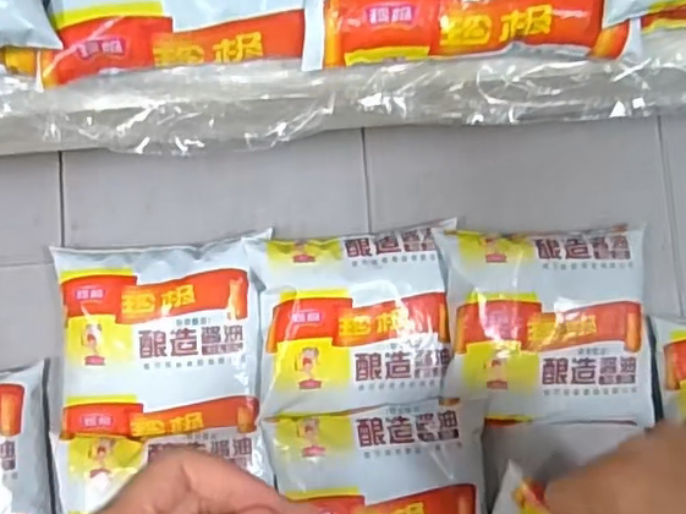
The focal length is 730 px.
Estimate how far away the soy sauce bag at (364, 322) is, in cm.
46.6
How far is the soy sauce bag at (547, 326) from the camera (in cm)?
46.7
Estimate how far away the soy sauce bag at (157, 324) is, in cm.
46.4
